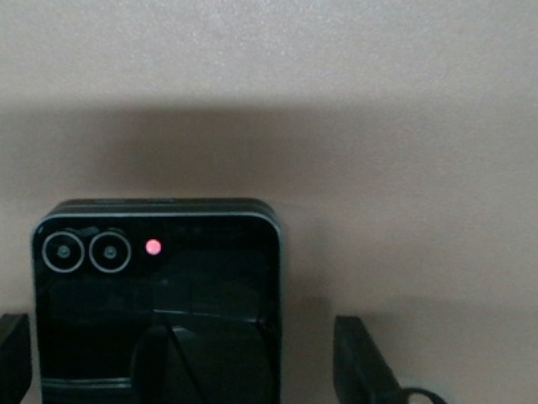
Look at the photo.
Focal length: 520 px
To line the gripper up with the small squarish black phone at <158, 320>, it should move 0.5 centimetres left and 1.4 centimetres up.
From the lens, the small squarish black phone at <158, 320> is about 13.7 centimetres away.
